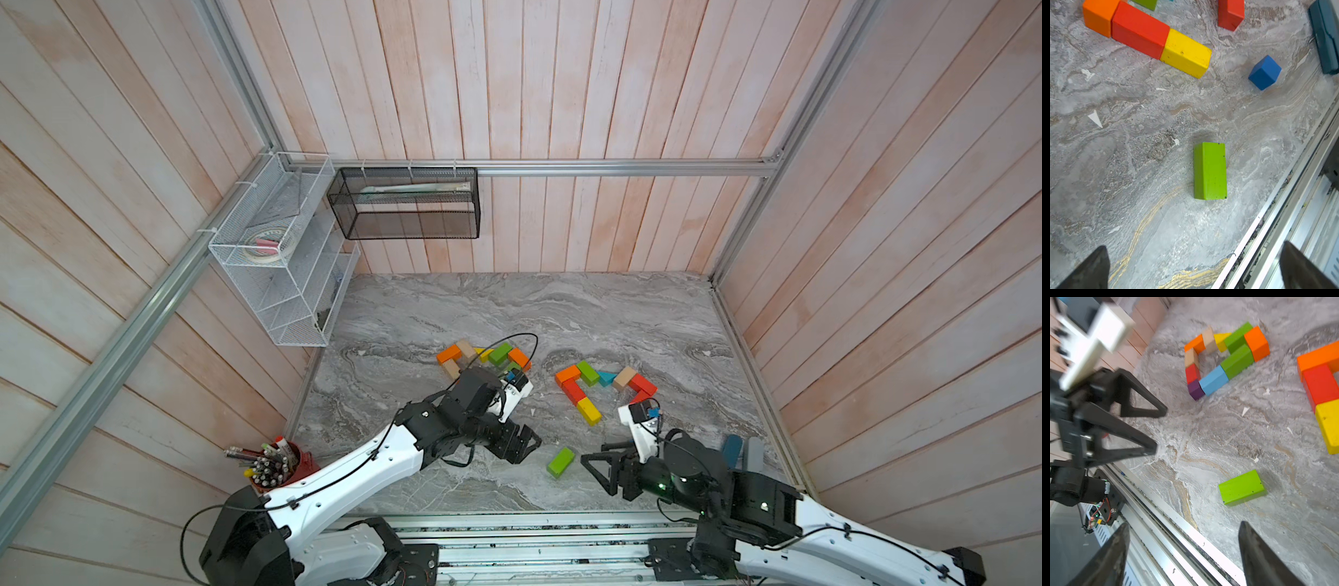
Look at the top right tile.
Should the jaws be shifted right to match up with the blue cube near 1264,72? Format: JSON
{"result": true}
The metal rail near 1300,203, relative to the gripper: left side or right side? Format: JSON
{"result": "right"}
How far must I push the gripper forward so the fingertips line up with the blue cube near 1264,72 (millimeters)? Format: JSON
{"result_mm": 232}
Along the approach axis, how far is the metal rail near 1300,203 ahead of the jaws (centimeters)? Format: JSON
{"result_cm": 16.4}
